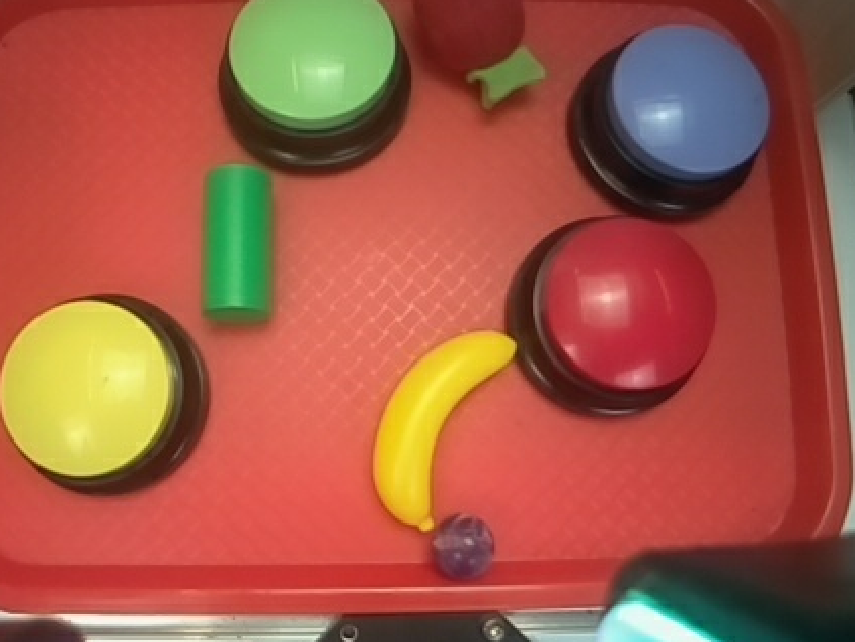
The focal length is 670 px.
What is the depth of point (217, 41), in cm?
31.2
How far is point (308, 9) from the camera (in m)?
0.281
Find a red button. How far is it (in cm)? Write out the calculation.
Location: (627, 292)
Edges: (539, 303), (714, 303)
Apparent size = 714 - 539 = 175 px
True size ≈ 7.3 cm
Distance from the camera = focal length × true size / apparent size = 670 × 7.3 / 175 = 27.9 cm
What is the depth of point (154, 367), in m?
0.261
